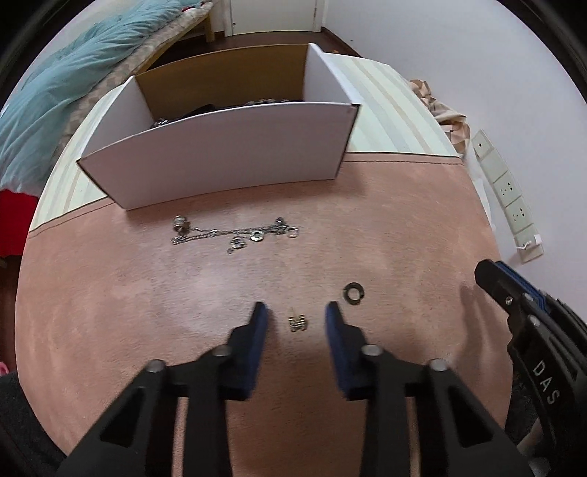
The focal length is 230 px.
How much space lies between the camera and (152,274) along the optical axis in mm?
134

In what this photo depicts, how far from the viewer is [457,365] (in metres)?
0.12

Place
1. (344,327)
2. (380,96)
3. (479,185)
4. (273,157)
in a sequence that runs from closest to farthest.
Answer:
(344,327)
(273,157)
(380,96)
(479,185)

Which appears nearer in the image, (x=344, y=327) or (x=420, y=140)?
(x=344, y=327)

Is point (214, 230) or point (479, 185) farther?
point (479, 185)

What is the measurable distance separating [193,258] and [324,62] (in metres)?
0.17

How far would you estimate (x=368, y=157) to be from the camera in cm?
18.1

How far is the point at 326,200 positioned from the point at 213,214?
82mm

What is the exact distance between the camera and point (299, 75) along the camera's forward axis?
0.578 ft

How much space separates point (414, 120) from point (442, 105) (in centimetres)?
66.1

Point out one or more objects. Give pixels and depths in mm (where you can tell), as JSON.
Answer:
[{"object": "pink mat", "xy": [147, 312], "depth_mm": 124}, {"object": "silver charm chain", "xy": [235, 233]}, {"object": "white open box", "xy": [220, 161], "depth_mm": 130}, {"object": "small gold H-shaped charm", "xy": [298, 323], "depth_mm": 129}, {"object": "black ring", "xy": [353, 292]}]

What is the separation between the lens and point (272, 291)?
0.445 ft

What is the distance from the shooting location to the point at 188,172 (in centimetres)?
13.1

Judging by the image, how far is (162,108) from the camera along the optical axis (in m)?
0.17

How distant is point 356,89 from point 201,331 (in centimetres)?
30.6

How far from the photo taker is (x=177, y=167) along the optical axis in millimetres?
123

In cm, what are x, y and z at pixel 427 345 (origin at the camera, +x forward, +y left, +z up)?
(12.6, -9.2, -6.7)

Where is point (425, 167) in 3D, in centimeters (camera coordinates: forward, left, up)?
(18.4, -12.8, 8.0)
